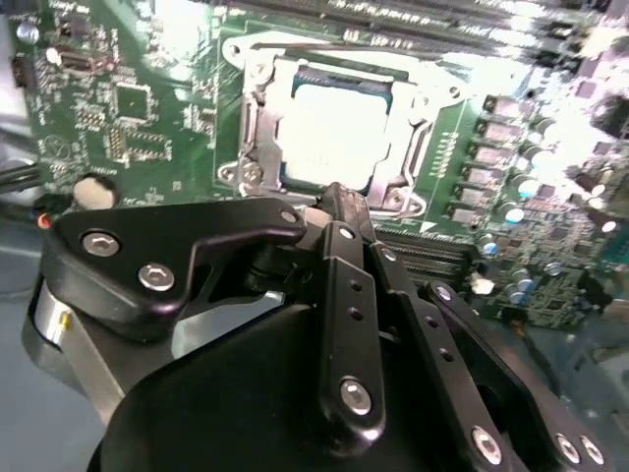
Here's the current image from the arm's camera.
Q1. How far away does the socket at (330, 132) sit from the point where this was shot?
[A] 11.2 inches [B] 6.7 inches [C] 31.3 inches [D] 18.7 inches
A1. B

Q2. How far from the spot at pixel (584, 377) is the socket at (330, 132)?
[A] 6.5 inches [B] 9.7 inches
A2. A

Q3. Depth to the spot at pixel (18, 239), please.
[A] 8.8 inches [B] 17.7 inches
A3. A

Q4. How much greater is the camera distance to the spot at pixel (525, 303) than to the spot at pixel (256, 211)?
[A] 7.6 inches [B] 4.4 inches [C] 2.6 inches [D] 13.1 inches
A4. B

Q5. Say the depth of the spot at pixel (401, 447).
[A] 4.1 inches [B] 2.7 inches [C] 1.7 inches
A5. B

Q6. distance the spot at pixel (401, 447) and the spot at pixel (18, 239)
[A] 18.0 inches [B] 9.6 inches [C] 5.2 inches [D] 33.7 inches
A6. B

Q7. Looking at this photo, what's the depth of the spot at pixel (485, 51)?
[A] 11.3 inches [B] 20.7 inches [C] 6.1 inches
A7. C

